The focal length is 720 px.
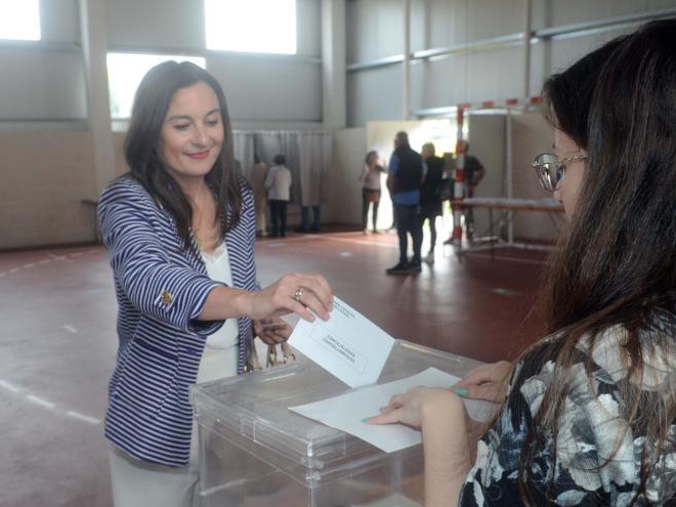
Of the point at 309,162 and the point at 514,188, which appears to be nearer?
the point at 514,188

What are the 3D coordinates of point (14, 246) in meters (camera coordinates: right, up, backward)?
(-5.28, 0.12, -11.73)

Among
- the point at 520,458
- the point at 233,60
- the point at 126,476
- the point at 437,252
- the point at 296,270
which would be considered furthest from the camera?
the point at 233,60

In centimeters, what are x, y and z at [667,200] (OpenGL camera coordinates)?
(33, 5, -72)

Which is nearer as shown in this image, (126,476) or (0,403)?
(126,476)

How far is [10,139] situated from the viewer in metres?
11.5

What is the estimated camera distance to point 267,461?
1023 mm

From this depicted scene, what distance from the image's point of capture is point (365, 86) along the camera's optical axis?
14.9m

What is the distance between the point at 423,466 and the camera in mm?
1050

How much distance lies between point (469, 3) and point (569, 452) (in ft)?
42.2

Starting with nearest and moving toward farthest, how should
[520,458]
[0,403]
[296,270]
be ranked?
1. [520,458]
2. [0,403]
3. [296,270]

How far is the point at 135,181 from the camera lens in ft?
4.88

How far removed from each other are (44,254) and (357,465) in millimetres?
11126

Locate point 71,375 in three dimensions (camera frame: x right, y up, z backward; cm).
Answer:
(-172, -79, -464)

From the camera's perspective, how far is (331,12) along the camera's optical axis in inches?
575

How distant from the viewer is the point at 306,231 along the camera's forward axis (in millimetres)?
13726

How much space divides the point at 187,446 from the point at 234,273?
1.23 ft

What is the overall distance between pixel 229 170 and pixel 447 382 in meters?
0.78

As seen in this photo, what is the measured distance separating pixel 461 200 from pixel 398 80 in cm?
532

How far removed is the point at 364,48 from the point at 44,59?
6.20m

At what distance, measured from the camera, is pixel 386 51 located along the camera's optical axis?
14.2 metres

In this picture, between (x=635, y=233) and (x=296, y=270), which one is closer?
(x=635, y=233)

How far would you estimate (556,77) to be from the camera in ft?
2.67
